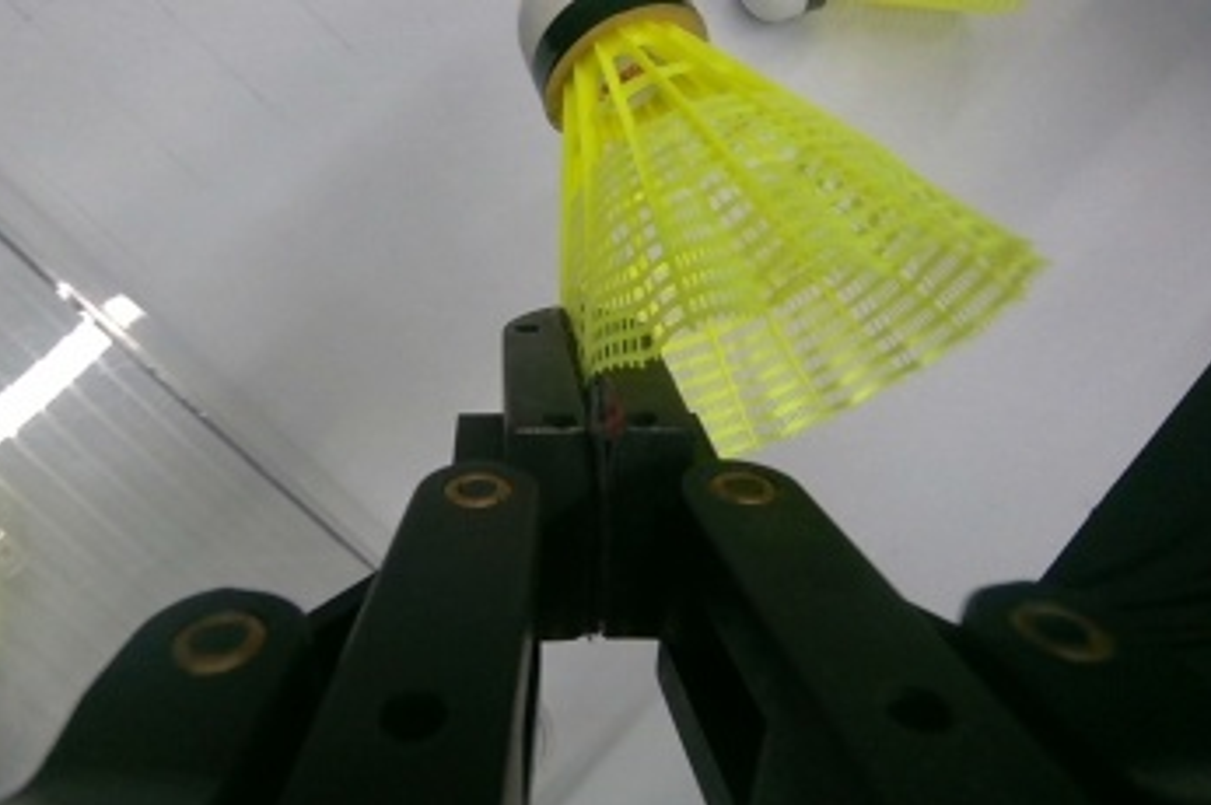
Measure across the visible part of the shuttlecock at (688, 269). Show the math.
True span ≈ 4.1 cm
Edges: (620, 366), (806, 103)
Span in pixels = sqrt((806 - 620)^2 + (366 - 103)^2) = 322 px
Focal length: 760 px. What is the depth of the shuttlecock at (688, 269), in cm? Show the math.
Depth = focal length * true span / span in pixels = 760 * 4.1 / 322 = 9.7 cm
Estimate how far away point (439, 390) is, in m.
0.227
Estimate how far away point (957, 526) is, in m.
0.247
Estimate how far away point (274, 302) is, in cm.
22.2
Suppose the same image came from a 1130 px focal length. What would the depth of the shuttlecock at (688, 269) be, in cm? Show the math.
Depth = focal length * true span / span in pixels = 1130 * 4.1 / 322 = 14.4 cm
